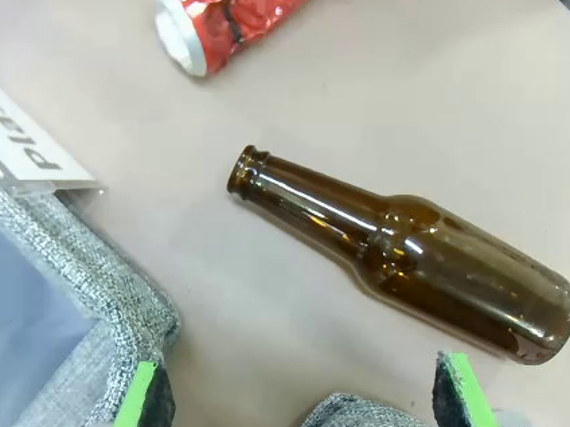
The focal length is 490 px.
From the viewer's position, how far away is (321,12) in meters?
0.29

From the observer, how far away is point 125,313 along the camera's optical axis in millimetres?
148

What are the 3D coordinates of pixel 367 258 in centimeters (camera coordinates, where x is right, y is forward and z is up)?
(3.8, 22.3, -2.1)

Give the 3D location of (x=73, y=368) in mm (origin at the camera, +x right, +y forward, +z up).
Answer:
(-104, 215, -75)

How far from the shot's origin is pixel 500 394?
258 millimetres

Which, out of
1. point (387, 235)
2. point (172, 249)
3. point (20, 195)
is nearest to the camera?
point (20, 195)

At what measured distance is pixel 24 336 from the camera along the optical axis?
0.22 meters

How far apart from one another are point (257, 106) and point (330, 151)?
4.8cm

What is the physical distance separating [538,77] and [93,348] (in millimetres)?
328

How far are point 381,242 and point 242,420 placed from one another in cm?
11.7

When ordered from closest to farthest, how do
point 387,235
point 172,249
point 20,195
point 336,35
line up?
point 20,195
point 387,235
point 172,249
point 336,35

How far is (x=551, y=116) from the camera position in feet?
0.98

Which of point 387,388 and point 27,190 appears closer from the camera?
point 27,190

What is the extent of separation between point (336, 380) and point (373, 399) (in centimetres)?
2.4

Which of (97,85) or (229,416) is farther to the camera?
(97,85)

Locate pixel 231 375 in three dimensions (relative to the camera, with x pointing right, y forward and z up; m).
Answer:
(-0.028, 0.241, -0.084)

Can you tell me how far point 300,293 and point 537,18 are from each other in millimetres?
272

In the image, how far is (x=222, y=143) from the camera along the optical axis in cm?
26.3

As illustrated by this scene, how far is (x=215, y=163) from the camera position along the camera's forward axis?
0.856 ft

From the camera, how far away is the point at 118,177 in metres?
0.25

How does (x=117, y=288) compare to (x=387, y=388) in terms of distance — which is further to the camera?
(x=387, y=388)

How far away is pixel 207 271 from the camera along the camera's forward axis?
25.0 cm
